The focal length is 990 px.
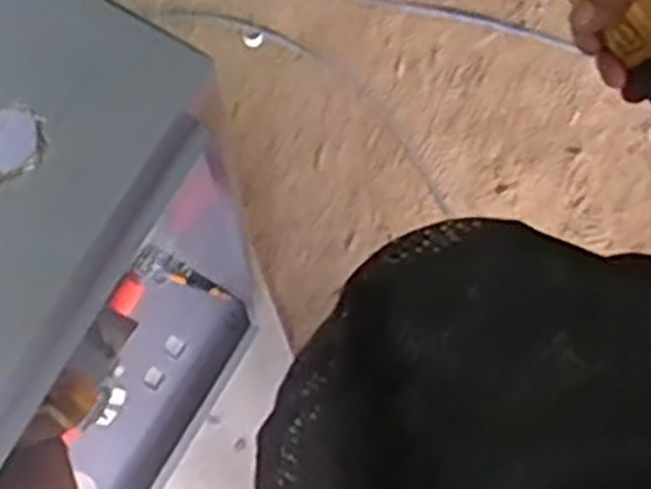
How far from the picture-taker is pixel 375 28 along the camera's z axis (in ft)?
5.06

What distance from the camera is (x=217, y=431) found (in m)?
1.48

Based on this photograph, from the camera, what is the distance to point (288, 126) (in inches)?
60.54

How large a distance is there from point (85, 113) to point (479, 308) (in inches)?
10.04

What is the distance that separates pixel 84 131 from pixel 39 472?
0.19 meters

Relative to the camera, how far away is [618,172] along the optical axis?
5.143 feet

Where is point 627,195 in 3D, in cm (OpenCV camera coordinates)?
(46.9, -7.9, 157.9)

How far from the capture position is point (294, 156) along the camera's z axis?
1550 mm

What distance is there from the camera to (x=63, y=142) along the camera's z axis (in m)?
0.49

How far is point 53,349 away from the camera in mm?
494

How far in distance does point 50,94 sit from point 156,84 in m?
0.06

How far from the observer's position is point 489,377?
0.33 m

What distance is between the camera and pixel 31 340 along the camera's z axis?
0.49 metres

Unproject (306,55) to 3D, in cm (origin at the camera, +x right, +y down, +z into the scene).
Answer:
(-3.1, -29.8, 154.3)

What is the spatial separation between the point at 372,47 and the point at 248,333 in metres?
0.48

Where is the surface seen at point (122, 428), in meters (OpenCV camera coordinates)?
(-0.290, 0.260, 1.435)
